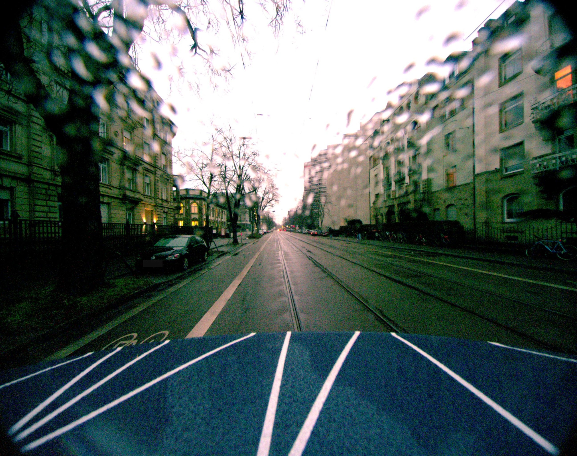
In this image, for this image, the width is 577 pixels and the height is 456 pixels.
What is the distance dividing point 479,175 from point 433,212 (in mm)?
5981

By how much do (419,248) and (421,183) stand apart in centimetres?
1326

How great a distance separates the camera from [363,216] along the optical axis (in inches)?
1713

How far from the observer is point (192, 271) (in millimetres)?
8820

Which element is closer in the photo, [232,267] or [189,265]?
[189,265]

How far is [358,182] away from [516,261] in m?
37.3

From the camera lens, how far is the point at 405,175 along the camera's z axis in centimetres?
2638

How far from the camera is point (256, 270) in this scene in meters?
8.42

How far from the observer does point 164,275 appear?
7.96m

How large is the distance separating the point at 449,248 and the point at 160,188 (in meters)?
30.1

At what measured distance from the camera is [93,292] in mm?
4658

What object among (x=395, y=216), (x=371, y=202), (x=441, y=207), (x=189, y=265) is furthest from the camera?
(x=371, y=202)

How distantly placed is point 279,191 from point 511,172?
38.5m

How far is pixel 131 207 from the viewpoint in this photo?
814 inches

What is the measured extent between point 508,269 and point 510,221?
37.6ft

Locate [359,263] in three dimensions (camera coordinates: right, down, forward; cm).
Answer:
(326, 153, 945)

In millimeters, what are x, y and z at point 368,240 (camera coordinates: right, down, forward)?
(9094, 1221, 23339)

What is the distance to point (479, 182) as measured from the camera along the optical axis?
1708 centimetres

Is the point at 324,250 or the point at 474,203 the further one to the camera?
the point at 474,203

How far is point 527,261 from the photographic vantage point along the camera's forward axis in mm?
8599

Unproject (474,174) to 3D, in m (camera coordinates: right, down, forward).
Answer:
(16.14, -4.85, 17.70)

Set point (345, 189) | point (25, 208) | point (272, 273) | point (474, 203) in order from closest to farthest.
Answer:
point (272, 273)
point (25, 208)
point (474, 203)
point (345, 189)

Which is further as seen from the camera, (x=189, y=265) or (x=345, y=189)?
(x=345, y=189)
